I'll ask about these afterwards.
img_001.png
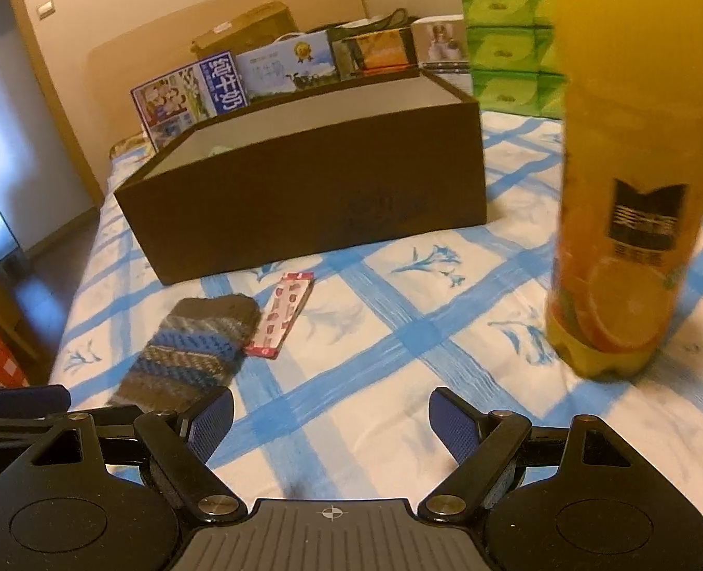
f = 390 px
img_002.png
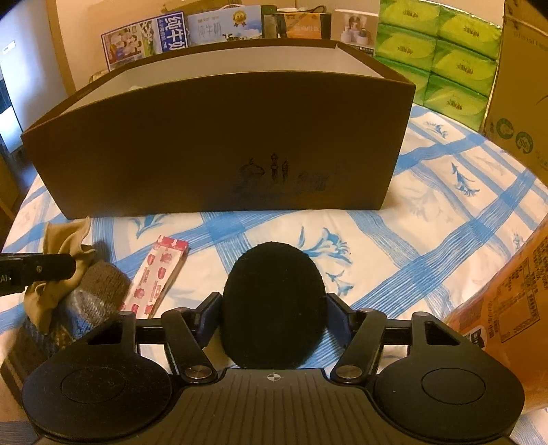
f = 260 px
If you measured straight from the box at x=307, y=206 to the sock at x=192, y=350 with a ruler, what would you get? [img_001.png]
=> about 15.5 cm
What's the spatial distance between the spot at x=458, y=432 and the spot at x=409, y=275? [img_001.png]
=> about 20.1 cm
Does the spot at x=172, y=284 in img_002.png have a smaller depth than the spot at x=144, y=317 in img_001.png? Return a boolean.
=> true
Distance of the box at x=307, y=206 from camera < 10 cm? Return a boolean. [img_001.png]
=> false
